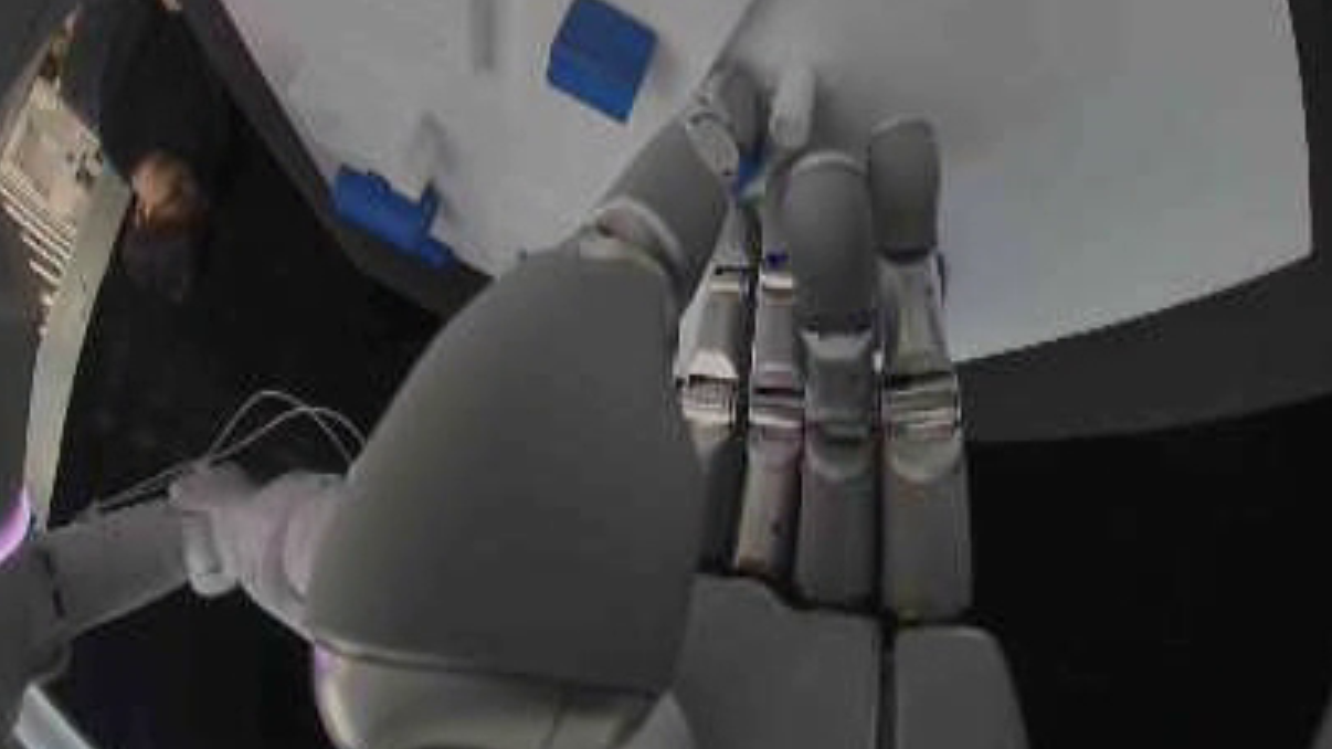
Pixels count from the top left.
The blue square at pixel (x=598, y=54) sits 0.091 m from the camera.
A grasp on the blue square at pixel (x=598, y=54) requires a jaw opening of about 0.021 m.
